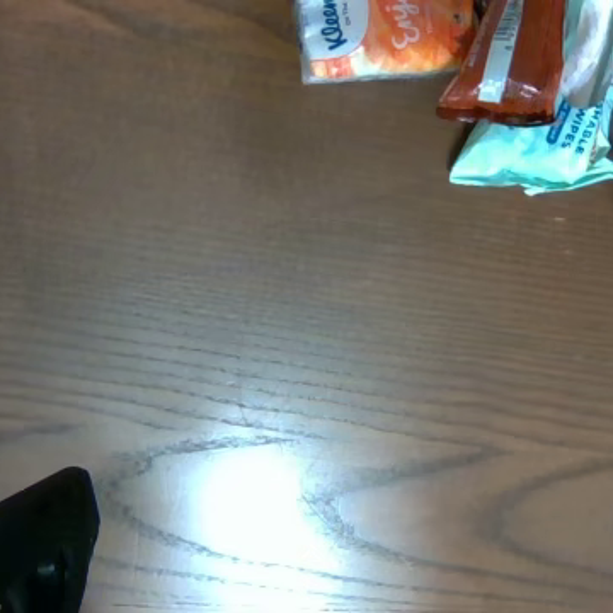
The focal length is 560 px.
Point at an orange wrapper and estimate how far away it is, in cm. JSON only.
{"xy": [372, 40], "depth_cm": 22.1}
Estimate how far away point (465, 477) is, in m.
0.30
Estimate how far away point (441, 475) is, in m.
0.30
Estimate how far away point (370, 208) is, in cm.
26.7
